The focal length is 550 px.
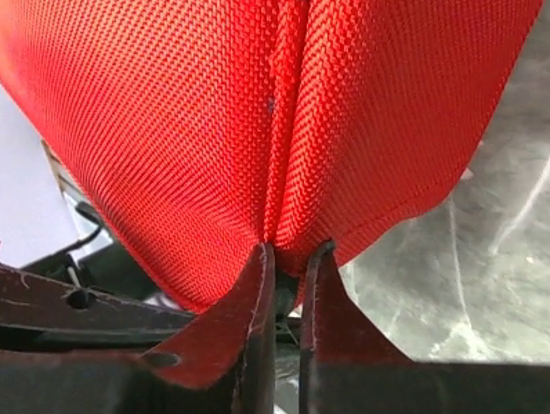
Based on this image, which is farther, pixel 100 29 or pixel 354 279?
pixel 354 279

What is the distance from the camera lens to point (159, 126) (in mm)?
138

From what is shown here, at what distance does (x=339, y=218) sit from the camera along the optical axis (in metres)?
0.134

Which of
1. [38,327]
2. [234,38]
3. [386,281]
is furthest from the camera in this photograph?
[386,281]

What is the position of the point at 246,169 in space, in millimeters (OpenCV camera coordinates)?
(-6, -9, 127)

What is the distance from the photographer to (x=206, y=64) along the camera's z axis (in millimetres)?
115

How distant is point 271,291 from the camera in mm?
109

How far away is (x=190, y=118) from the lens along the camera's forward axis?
128mm

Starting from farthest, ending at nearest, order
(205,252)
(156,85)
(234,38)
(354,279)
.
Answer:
(354,279), (205,252), (156,85), (234,38)

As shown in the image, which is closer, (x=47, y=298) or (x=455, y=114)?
(x=455, y=114)

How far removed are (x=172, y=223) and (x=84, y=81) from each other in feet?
0.153

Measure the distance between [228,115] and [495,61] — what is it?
0.226ft

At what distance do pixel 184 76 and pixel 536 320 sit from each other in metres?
0.153

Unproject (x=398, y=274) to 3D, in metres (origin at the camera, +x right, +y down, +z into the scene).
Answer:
(0.057, 0.031, 0.247)

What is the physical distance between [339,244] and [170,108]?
0.055m

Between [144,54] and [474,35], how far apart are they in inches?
2.95

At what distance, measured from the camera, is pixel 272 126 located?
11.6 centimetres

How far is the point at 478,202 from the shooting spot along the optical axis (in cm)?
19.1

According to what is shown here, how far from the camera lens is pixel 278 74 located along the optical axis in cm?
10.7

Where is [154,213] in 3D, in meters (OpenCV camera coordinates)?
(-0.036, 0.002, 0.167)

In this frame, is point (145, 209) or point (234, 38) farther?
point (145, 209)

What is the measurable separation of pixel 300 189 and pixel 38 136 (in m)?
0.677

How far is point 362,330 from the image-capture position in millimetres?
86
